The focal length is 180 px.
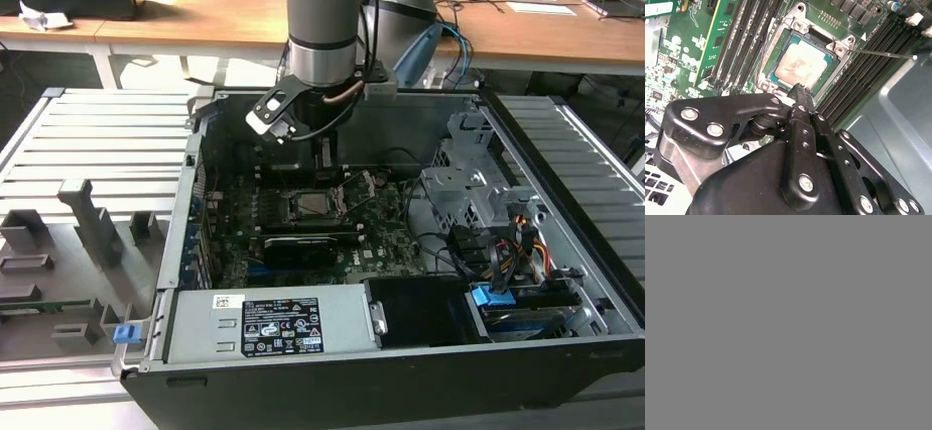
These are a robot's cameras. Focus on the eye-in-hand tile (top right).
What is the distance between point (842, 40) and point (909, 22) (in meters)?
0.05

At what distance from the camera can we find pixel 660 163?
0.07m

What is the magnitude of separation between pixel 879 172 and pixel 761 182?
7.0cm

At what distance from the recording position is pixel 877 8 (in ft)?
0.51

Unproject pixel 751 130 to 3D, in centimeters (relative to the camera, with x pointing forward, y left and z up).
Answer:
(10.7, 2.1, -1.5)

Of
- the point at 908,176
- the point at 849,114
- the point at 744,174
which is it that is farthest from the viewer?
the point at 849,114

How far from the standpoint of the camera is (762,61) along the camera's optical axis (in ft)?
0.60

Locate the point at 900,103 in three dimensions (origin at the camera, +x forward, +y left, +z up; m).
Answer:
(0.172, -0.110, 0.003)

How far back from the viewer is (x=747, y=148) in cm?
25.2

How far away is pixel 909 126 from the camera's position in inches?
5.99

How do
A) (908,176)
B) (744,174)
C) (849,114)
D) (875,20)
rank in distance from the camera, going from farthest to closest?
(849,114) → (875,20) → (908,176) → (744,174)

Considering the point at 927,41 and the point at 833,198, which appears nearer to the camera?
the point at 833,198

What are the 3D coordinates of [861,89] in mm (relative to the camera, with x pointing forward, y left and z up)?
(197, -81, 19)

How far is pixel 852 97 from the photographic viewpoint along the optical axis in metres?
0.20

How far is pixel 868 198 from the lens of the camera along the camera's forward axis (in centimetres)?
6.9

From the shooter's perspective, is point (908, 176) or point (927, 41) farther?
point (927, 41)

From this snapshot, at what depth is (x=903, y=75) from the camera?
0.18 m

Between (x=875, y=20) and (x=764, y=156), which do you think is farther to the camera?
(x=875, y=20)

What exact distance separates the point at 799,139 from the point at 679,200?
22.3cm

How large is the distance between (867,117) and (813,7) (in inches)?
5.05

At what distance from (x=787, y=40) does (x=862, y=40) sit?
7.2 cm

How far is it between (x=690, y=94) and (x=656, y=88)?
0.130 ft

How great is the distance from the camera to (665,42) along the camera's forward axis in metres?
0.17
